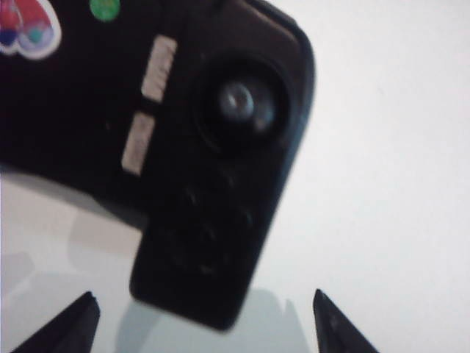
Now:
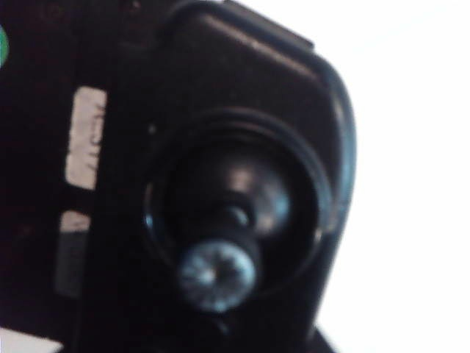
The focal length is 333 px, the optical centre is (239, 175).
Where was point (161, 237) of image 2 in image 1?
[200, 124]
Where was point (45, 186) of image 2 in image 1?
[124, 102]
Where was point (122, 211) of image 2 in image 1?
[176, 110]
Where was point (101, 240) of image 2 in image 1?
[163, 128]
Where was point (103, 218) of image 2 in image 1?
[164, 114]
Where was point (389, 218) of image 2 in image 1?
[356, 145]
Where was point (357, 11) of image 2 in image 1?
out of view
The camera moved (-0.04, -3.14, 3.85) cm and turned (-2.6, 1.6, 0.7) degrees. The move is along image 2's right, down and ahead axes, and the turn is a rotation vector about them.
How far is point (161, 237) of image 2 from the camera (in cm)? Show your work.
Same point in image 1: (200, 124)
Lens distortion: small
Without the rotation = (200, 124) rotated by (2.6, -1.6, -0.7) degrees = (189, 109)
Shift in y = 109 − 237 = -128 px
Pixels from centre = 109 − 175 = -66 px
Depth = (focal length × move down − pixels from centre × move ahead) ÷ shift = (333 × (-3.14) − (-66) × 3.85) ÷ (-128) = (-1045.62 − (-254.1)) ÷ (-128) = -791.52 ÷ (-128) = 6.2 cm
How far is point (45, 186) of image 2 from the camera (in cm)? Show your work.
Same point in image 1: (124, 102)
Lens distortion: small
Without the rotation = (124, 102) rotated by (2.6, -1.6, -0.7) degrees = (111, 87)
Shift in y = 87 − 186 = -99 px
Pixels from centre = 87 − 175 = -88 px
Depth = (focal length × move down − pixels from centre × move ahead) ÷ shift = (333 × (-3.14) − (-88) × 3.85) ÷ (-99) = (-1045.62 − (-338.8)) ÷ (-99) = -706.82 ÷ (-99) = 7.1 cm
